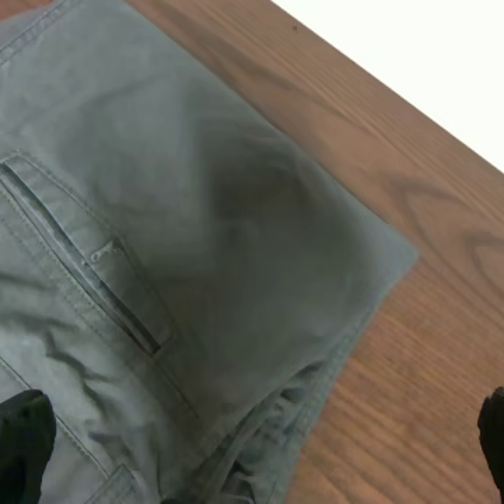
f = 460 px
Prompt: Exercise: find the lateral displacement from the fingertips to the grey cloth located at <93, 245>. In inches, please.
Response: I'd say 4 inches to the left.

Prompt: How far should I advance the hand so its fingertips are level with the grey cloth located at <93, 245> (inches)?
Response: The grey cloth located at <93, 245>: 6 inches.

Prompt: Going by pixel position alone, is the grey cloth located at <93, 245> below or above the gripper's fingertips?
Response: In the photo, the grey cloth located at <93, 245> is above the gripper's fingertips.

